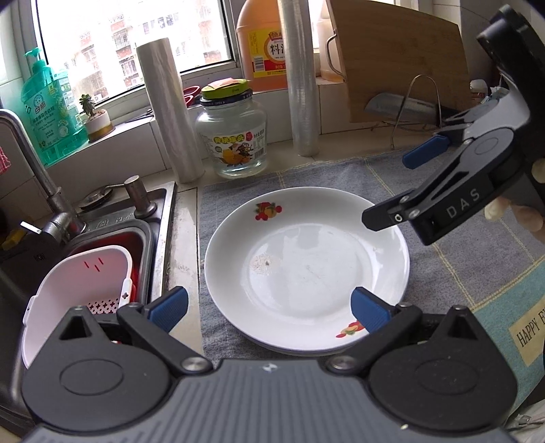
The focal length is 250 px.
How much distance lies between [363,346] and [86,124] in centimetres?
58.4

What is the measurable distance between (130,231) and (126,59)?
0.42 metres

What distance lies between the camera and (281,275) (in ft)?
0.79

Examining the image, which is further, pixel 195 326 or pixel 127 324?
pixel 195 326

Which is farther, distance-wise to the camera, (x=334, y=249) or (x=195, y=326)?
(x=334, y=249)

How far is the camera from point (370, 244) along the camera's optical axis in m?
0.25

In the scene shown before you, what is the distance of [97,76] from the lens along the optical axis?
418mm

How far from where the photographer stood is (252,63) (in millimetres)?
397

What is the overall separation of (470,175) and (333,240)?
0.18 metres

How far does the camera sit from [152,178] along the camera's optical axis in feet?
1.51

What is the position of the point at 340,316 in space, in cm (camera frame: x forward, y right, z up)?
(19.6, 5.9, -7.1)

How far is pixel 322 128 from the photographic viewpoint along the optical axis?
49.6 centimetres

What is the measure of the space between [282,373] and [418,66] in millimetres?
558

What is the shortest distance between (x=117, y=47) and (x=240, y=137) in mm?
424

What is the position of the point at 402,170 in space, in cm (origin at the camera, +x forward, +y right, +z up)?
(37.3, 22.0, 9.8)

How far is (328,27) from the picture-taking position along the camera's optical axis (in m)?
0.37

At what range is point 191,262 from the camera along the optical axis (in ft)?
0.94

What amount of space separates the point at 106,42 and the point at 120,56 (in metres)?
0.06

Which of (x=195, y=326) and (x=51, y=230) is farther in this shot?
(x=51, y=230)

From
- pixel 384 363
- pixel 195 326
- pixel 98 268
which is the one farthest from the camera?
pixel 98 268

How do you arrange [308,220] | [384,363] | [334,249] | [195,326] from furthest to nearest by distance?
[308,220]
[334,249]
[195,326]
[384,363]

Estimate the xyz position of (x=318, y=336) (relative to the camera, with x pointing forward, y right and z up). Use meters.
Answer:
(0.172, 0.036, -0.078)

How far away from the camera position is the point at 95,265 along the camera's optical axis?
0.32 metres
